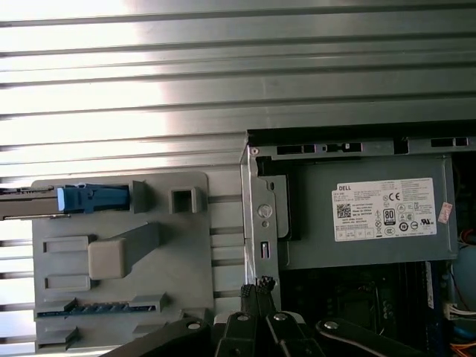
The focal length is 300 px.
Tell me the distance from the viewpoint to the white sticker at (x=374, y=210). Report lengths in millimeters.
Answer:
216 millimeters
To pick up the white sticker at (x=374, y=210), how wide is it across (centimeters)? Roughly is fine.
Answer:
4 centimeters
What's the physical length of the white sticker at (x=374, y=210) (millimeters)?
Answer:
77 millimeters
